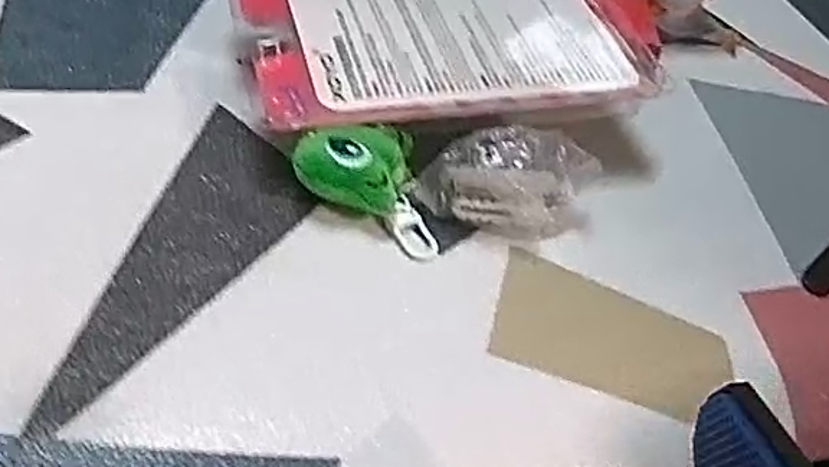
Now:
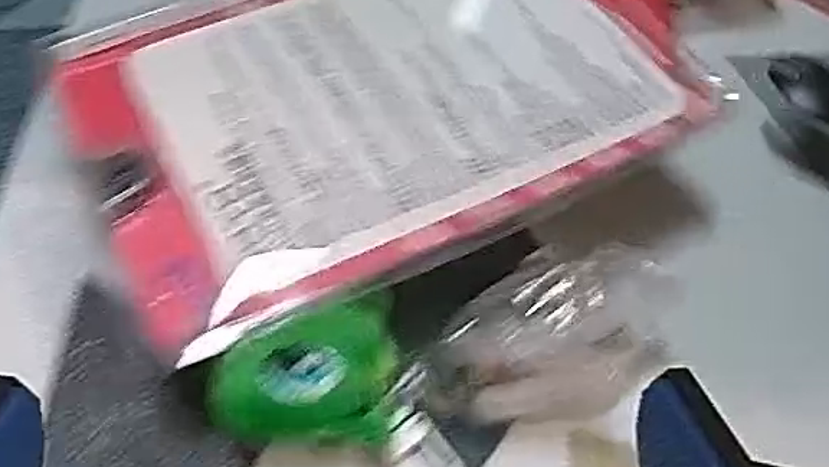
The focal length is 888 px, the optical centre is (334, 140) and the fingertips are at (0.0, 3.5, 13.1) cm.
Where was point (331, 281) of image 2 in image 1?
[380, 115]
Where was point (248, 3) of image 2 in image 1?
out of view
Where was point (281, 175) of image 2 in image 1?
[364, 59]
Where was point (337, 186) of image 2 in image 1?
[396, 72]
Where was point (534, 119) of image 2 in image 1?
[532, 66]
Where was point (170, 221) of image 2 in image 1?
[293, 65]
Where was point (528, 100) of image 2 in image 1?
[531, 56]
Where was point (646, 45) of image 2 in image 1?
[623, 45]
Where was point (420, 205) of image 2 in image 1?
[444, 91]
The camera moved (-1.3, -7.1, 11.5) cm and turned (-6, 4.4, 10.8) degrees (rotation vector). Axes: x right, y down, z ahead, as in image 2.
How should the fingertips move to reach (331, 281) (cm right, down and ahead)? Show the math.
Match in image 1: (380, 115)
Lens distortion: small
With the camera's turn undone = (380, 115) rotated by (6, -4.4, -10.8) degrees = (298, 20)
Parallax in y = 20 - 281 = -261 px
Pixels from centre = 20 - 140 = -120 px
Depth = (focal length × move down - pixels from centre × move ahead) / parallax = (888 × (-7.1) - (-120) × 11.5) / (-261) = (-6304.8 - (-1380)) / (-261) = -4924.8 / (-261) = 18.9 cm
Right of the camera = (x - centre x) × depth / focal length = (331 - 334) × 18.9 / 888 = -0.1 cm
Down from the camera = (y - centre y) × depth / focal length = (281 - 140) × 18.9 / 888 = 3.0 cm
Offset = (right, down, depth) - fingertips = (-0.1, 3.0, 18.9) - (0.0, 3.5, 13.1) = (-0.1, -0.5, 5.8) cm
Between the fingers? no
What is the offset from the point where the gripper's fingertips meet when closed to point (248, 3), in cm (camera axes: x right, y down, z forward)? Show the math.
Match in image 1: out of view, so can't triangulate
Depth by eye ≈ 24.9 cm
Right of the camera = (x - centre x) × depth / focal length = (248 - 334) × 24.9 / 888 = -2.4 cm
Down from the camera = (y - centre y) × depth / focal length = (3 - 140) × 24.9 / 888 = -3.8 cm
Offset = (right, down, depth) - fingertips = (-2.4, -3.8, 24.9) - (0.0, 3.5, 13.1) = (-2.4, -7.3, 11.8) cm
Between the fingers? no
